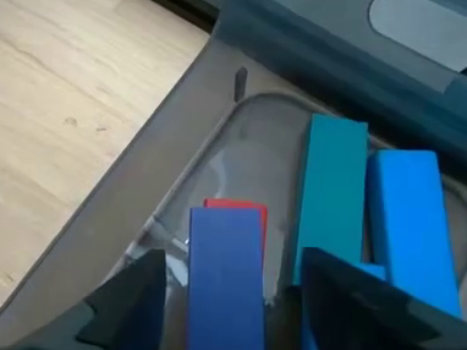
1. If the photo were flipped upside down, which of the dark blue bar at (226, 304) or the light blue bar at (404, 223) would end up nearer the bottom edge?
the light blue bar
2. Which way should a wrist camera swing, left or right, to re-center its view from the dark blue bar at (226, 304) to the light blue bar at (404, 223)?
right
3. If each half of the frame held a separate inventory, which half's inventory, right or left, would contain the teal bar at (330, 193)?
right
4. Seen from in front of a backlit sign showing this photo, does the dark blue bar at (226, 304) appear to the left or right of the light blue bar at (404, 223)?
left
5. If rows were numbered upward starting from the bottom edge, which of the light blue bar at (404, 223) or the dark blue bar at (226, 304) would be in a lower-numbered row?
the dark blue bar
